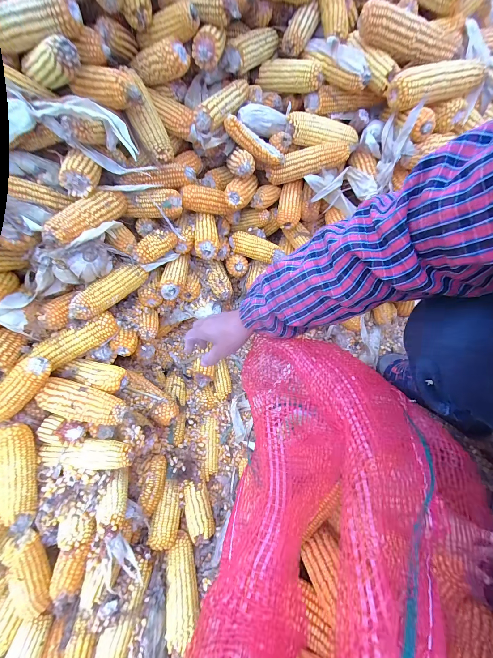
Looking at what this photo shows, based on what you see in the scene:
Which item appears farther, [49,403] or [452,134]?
[452,134]

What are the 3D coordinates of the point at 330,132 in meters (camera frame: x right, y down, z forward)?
(0.155, -0.362, 0.512)

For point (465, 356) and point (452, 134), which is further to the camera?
point (452, 134)

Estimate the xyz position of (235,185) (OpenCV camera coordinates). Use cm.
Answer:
(-2.1, -27.3, 52.9)

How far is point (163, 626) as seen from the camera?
18.01 inches

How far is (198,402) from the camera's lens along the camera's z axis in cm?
62.7

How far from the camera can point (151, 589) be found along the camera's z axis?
47.0cm

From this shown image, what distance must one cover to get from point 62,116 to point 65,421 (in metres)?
0.45

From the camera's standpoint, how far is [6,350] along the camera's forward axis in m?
0.41

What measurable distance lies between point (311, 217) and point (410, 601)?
24.03 inches

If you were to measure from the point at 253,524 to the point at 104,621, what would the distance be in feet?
1.25

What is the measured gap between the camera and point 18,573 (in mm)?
390

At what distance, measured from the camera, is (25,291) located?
0.45m

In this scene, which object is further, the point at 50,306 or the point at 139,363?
the point at 139,363

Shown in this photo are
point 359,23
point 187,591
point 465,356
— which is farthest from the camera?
point 187,591

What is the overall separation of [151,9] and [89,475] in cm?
70.6

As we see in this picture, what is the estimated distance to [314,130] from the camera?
51.1 cm

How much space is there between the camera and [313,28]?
430 mm

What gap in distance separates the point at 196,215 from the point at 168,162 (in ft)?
0.36

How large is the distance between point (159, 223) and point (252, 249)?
0.20m

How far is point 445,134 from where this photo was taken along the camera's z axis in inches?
19.21

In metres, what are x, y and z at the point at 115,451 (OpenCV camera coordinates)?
(-0.203, 0.190, 0.431)

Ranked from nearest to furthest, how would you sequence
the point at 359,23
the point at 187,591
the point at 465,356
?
the point at 465,356 → the point at 359,23 → the point at 187,591
